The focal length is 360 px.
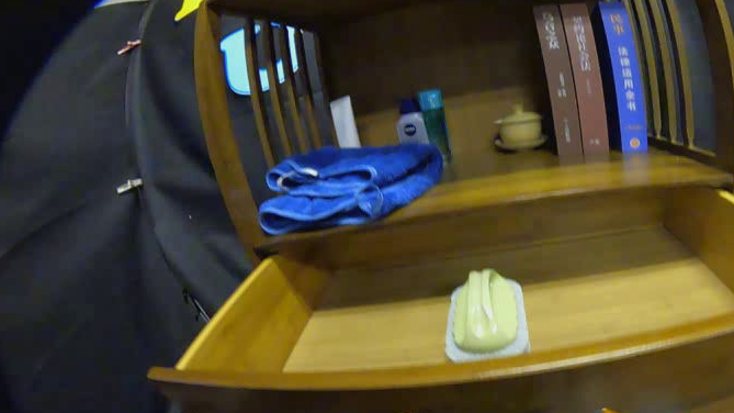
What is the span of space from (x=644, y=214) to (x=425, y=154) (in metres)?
0.306

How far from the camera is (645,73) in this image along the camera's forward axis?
37.5 cm

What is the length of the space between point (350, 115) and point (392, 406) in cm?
52.7

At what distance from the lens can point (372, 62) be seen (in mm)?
642

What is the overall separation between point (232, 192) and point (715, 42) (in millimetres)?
540

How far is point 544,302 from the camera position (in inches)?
12.29

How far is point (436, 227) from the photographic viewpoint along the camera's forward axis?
463mm

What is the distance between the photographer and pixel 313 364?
34.6 centimetres

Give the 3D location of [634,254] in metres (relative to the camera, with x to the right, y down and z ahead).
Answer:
(0.309, 0.055, 0.332)

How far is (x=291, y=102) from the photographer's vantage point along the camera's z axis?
0.539 metres

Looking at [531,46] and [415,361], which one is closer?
[415,361]

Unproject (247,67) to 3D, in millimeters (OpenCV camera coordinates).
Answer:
(-187, -223, 447)

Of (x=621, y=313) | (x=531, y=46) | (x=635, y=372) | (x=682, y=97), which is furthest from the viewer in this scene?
(x=531, y=46)

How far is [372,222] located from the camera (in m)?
0.350

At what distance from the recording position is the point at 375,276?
1.599 ft

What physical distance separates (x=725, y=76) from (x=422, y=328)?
17.09 inches

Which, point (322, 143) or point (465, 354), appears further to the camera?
point (322, 143)

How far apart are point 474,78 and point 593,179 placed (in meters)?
0.374

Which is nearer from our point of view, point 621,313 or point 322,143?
point 621,313

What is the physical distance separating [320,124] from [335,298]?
0.341 metres

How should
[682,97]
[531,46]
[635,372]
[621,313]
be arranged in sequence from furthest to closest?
[531,46], [682,97], [621,313], [635,372]

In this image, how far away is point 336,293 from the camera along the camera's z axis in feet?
1.555

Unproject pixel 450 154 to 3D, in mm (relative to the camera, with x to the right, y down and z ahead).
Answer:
(134, -102, 590)
